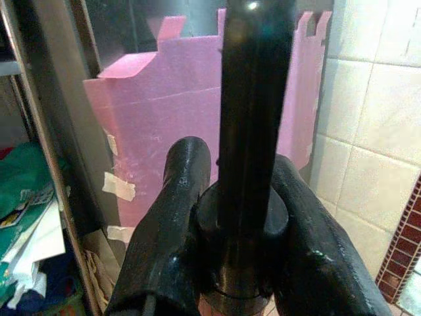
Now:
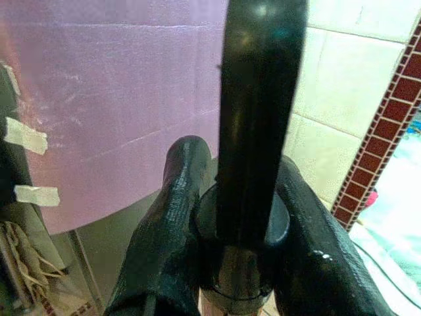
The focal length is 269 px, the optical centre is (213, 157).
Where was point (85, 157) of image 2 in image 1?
hidden
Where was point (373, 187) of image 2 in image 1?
out of view
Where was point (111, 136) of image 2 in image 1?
hidden
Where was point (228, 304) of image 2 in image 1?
on the gripper
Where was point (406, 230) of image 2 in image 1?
out of view
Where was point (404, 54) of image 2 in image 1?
out of view
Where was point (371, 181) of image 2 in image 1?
out of view
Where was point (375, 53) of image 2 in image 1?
out of view
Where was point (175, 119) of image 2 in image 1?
hidden
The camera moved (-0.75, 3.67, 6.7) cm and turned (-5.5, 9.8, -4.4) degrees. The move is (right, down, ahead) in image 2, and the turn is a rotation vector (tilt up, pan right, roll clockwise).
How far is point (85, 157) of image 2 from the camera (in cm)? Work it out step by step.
Same point in image 1: hidden, so can't triangulate
Depth: about 38.5 cm
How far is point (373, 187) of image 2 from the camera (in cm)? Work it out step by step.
Same point in image 1: out of view, so can't triangulate
Depth: about 71.8 cm
